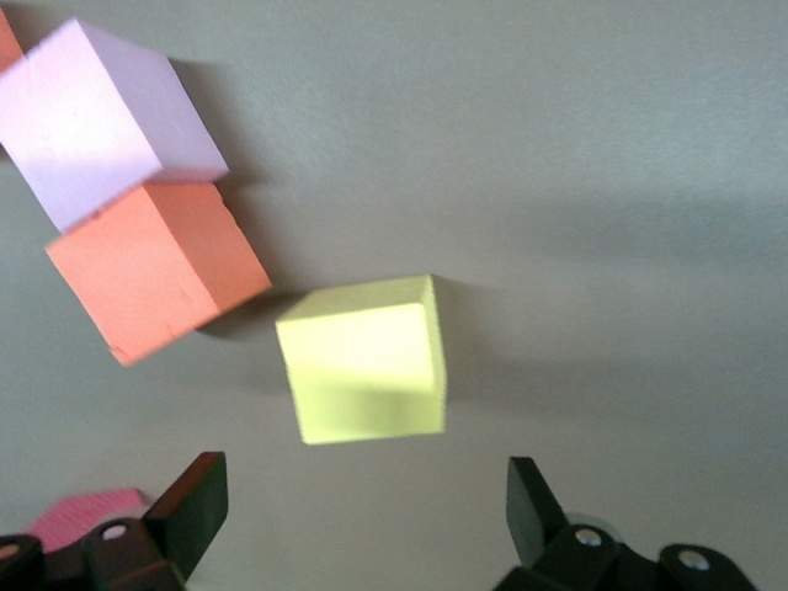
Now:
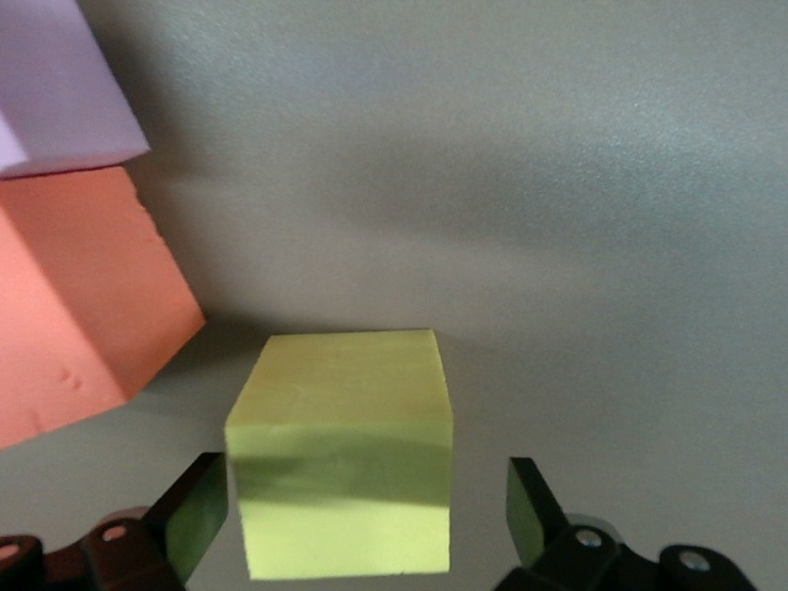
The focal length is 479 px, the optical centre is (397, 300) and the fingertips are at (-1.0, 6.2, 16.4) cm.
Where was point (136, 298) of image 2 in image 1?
[224, 257]
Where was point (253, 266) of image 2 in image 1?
[299, 242]
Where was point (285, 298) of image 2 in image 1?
[323, 264]
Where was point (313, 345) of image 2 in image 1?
[342, 289]
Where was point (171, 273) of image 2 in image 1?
[246, 248]
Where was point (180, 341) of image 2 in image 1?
[253, 289]
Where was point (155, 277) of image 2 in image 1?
[236, 249]
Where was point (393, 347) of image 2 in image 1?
[397, 283]
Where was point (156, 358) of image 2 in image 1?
[238, 295]
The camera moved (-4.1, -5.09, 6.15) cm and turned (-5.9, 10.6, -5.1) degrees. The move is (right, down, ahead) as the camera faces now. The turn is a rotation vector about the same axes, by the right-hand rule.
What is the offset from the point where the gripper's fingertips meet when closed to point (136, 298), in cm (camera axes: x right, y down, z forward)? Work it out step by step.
In image 1: (224, 257)
Lens distortion: small
Corrected for the turn = (224, 257) rotated by (5.9, -10.6, 5.1) degrees = (119, 179)
Shift in y = 179 - 298 = -119 px
Pixels from centre = 179 - 300 = -121 px
Depth = (focal length × move down - pixels from centre × move ahead) / shift = (479 × (-5.09) - (-121) × 6.15) / (-119) = (-2438.11 - (-744.15)) / (-119) = -1693.96 / (-119) = 14.2 cm
Right of the camera = (x - centre x) × depth / focal length = (136 - 397) × 14.2 / 479 = -7.7 cm
Down from the camera = (y - centre y) × depth / focal length = (298 - 300) × 14.2 / 479 = -0.1 cm
Offset = (right, down, depth) - fingertips = (-7.7, -0.1, 14.2) - (-1.0, 6.2, 16.4) = (-6.7, -6.3, -2.2) cm
Between the fingers? no
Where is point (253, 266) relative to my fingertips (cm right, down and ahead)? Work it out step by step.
In image 1: (299, 242)
Lens distortion: small
Corrected for the turn = (299, 242) rotated by (5.9, -10.6, 5.1) degrees = (207, 173)
Shift in y = 173 - 266 = -93 px
Pixels from centre = 173 - 300 = -127 px
Depth = (focal length × move down - pixels from centre × move ahead) / shift = (479 × (-5.09) - (-127) × 6.15) / (-93) = (-2438.11 - (-781.05)) / (-93) = -1657.06 / (-93) = 17.8 cm
Right of the camera = (x - centre x) × depth / focal length = (253 - 397) × 17.8 / 479 = -5.4 cm
Down from the camera = (y - centre y) × depth / focal length = (266 - 300) × 17.8 / 479 = -1.3 cm
Offset = (right, down, depth) - fingertips = (-5.4, -1.3, 17.8) - (-1.0, 6.2, 16.4) = (-4.4, -7.5, 1.4) cm
Between the fingers? no
